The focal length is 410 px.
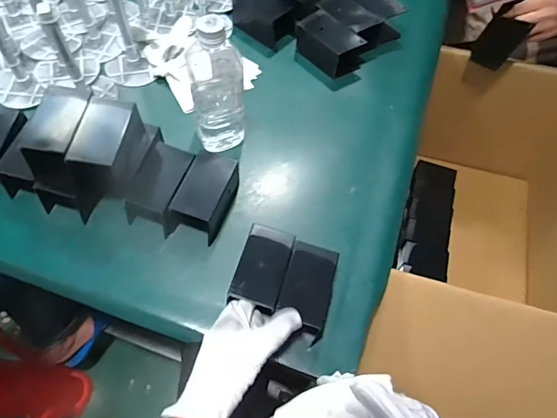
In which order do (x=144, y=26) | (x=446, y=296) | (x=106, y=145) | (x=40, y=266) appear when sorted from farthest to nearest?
(x=144, y=26)
(x=446, y=296)
(x=40, y=266)
(x=106, y=145)

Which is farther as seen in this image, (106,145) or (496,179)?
(496,179)

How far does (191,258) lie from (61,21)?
0.498 meters

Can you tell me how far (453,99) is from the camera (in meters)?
0.949

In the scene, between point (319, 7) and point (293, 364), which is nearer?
point (293, 364)

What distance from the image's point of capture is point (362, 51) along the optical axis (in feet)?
2.353

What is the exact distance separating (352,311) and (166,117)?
41.4 cm

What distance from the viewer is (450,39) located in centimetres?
100.3

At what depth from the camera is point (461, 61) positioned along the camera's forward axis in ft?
2.743

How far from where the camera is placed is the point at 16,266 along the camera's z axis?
1.699 feet

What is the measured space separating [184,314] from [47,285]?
178mm

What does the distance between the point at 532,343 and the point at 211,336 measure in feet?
1.437

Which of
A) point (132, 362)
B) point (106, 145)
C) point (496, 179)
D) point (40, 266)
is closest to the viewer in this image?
point (106, 145)

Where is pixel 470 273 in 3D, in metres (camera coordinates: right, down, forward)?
(0.466, 0.156, 1.010)

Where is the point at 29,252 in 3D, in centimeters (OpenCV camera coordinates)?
(-31.7, 5.5, 52.3)

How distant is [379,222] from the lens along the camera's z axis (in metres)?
0.581

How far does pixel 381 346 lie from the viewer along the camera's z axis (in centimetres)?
60.1

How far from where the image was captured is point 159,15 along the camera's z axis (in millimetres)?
729

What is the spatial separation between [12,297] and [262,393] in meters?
0.587

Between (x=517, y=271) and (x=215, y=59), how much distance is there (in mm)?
836

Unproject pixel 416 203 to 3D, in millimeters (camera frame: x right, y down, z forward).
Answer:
(316, -13, 949)

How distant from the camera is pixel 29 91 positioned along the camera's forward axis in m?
0.632

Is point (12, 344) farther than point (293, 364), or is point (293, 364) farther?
point (12, 344)
